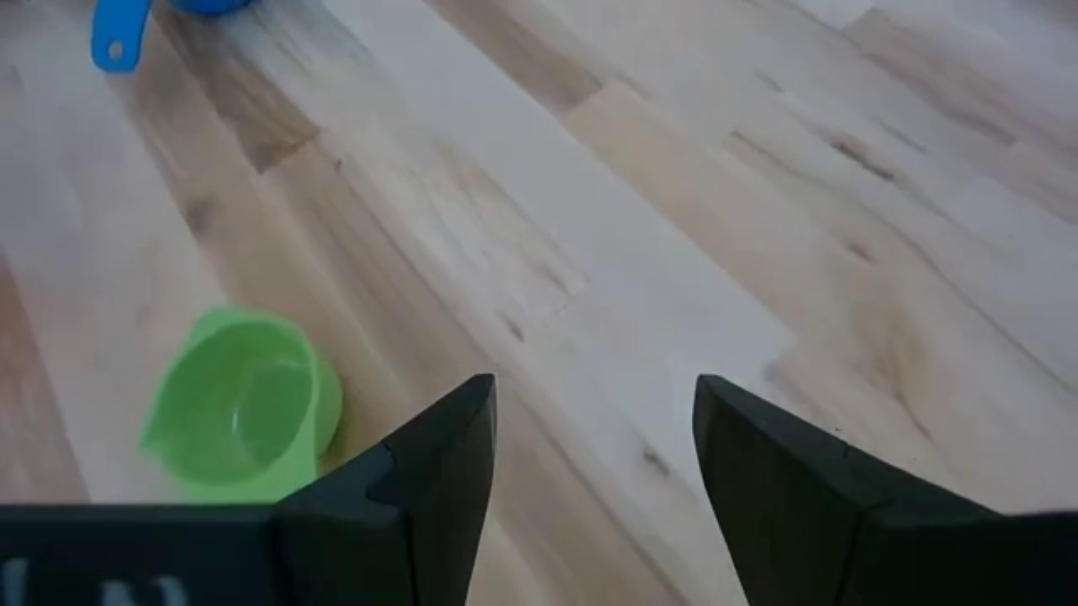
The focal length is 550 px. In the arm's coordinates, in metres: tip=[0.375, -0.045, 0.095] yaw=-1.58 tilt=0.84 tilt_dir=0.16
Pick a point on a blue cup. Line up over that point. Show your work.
Blue cup: pixel (106, 49)
Where the gripper would land: (627, 483)
Gap right in the image ~ -0.260 m
Gap up in the image ~ 0.221 m
Image right, in the arm's axes = (cos(yaw), sin(yaw)) = (cos(-1.58), sin(-1.58)) = (-0.009, -1.000)
Image up, in the arm's axes = (-sin(yaw), cos(yaw)) = (1.000, -0.009)
Move = gap right * image right + gap up * image up = -0.260 * (-0.009, -1.000) + 0.221 * (1.000, -0.009) = (0.223, 0.258) m
Target = tip + move = (0.375, -0.045) + (0.223, 0.258) = (0.598, 0.213) m
Distance to move = sqrt(0.223**2 + 0.258**2) = 0.341 m
Lined up before moving (within 0.02 m)? 0.341 >= 0.02, so no
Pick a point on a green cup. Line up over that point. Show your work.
Green cup: pixel (245, 414)
Where the gripper would land: (627, 483)
Gap right in the image ~ -0.155 m
Gap up in the image ~ 0.029 m
Image right, in the arm's axes = (cos(yaw), sin(yaw)) = (cos(-1.58), sin(-1.58)) = (-0.009, -1.000)
Image up, in the arm's axes = (-sin(yaw), cos(yaw)) = (1.000, -0.009)
Move = gap right * image right + gap up * image up = -0.155 * (-0.009, -1.000) + 0.029 * (1.000, -0.009) = (0.030, 0.155) m
Target = tip + move = (0.375, -0.045) + (0.030, 0.155) = (0.405, 0.110) m
Distance to move = sqrt(0.030**2 + 0.155**2) = 0.158 m
Lined up before moving (within 0.02 m)? 0.158 >= 0.02, so no
